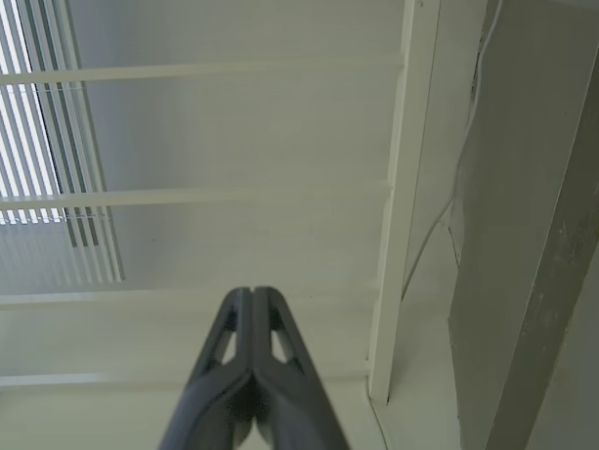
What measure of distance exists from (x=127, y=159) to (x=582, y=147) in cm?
79.2

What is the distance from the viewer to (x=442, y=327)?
3.462ft

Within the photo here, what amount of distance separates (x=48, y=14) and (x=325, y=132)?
0.550m

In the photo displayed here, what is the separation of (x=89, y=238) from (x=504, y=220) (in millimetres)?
792

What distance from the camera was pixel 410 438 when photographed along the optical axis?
96.7 centimetres

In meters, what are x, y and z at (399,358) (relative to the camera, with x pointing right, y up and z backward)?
(0.208, -0.284, -1.021)

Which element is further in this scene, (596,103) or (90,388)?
(90,388)

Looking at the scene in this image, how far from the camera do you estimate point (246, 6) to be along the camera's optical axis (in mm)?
896

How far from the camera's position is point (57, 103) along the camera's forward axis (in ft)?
2.605

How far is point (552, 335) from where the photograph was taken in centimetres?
77.6

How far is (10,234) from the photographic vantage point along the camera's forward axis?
968 mm

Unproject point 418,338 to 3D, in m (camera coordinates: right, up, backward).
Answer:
(0.251, -0.245, -1.040)

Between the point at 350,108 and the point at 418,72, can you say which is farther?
the point at 350,108

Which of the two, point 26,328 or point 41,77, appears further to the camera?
point 26,328

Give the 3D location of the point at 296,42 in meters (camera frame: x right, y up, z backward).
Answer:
(-0.008, 0.340, -0.932)

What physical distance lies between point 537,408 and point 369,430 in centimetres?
30.7

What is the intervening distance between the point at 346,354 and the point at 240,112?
1.765 feet

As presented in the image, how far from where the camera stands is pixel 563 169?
671mm

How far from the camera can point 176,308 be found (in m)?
1.015

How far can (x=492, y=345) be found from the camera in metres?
0.865

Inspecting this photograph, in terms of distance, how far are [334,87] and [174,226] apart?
1.452 ft
